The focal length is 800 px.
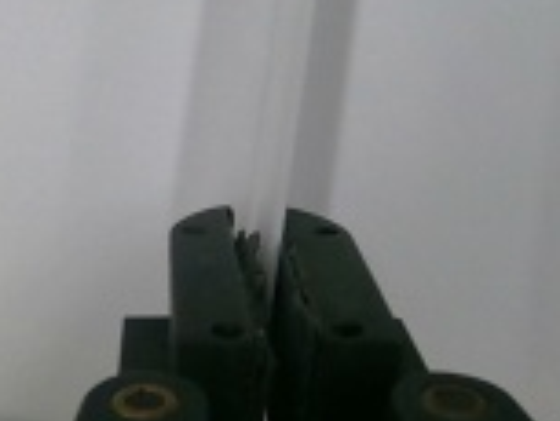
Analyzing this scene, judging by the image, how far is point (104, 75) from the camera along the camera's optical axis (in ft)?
0.61

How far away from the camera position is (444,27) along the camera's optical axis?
0.20m

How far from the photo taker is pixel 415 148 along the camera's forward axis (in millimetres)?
197

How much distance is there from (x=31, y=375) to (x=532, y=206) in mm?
125

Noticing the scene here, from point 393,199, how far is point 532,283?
0.04 meters

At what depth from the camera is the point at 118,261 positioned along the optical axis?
0.18 m

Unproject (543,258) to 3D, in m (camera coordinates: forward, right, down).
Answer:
(0.200, 0.062, 0.012)

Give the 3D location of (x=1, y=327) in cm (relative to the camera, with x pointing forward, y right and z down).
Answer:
(17.3, -6.3, 2.7)

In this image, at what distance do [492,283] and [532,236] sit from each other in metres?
0.01

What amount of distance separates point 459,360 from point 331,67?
0.08 metres

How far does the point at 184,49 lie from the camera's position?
18.7 cm

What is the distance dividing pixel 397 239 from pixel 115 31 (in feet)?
0.27

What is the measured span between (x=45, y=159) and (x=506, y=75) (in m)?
0.11

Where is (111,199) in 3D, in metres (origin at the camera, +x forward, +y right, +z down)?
(0.181, -0.039, -0.003)

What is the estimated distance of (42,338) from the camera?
174 mm

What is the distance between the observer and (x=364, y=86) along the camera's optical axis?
196 millimetres

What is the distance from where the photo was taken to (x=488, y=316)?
0.20 meters

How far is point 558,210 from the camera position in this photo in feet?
0.66
